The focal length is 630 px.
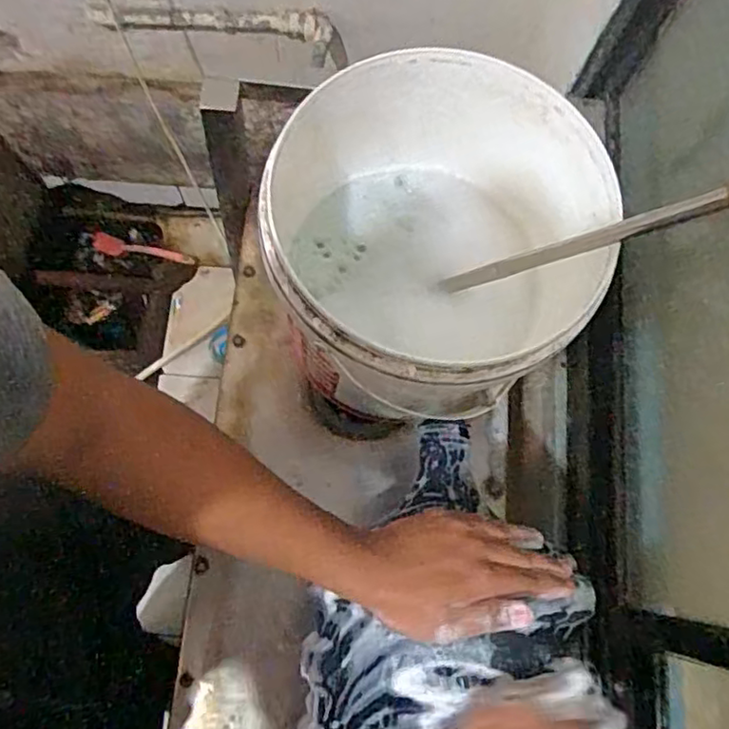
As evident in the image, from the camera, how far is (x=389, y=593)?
46.3 centimetres

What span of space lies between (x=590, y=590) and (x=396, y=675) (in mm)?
192

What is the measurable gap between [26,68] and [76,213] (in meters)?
0.44

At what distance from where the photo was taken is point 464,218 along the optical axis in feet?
2.33

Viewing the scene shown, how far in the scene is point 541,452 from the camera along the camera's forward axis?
83.7 centimetres

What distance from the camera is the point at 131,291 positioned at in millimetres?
1554

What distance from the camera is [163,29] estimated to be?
106.0cm

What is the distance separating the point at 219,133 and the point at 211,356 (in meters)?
0.49

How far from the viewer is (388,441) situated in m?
0.78

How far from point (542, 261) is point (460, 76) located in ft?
0.62

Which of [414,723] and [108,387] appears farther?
[414,723]

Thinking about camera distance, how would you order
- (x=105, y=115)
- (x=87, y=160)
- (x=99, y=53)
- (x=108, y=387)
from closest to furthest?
(x=108, y=387) < (x=99, y=53) < (x=105, y=115) < (x=87, y=160)

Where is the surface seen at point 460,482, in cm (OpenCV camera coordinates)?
(9.2, 11.5, 62.2)

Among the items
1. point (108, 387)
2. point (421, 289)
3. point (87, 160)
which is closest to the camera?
point (108, 387)

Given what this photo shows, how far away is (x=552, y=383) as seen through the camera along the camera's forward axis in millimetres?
854

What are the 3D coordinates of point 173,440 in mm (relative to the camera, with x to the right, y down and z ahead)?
(-132, 53, 430)

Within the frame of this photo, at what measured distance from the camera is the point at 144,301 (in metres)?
1.54

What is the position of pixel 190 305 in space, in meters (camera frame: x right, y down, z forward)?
(-0.427, -0.144, 1.526)

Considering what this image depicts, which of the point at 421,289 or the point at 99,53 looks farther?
the point at 99,53

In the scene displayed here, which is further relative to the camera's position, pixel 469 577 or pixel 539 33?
pixel 539 33

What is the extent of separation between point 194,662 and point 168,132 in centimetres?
104.0

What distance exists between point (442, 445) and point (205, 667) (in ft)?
1.21

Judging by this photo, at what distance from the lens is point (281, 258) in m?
0.53
